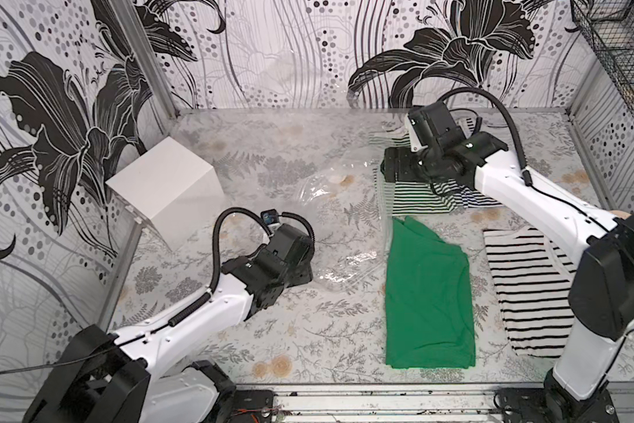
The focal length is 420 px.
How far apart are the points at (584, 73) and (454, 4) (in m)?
0.45
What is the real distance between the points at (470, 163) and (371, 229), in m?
0.44
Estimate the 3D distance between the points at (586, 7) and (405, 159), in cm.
63.8
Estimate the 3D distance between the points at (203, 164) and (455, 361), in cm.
65.1
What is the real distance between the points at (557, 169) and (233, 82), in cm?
91.0
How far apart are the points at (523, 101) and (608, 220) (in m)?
0.82
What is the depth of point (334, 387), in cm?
78.6
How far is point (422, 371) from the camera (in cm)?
79.9
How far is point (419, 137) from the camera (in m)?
0.71
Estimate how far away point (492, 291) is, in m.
0.90
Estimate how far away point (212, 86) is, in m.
1.21
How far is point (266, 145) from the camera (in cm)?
116.0
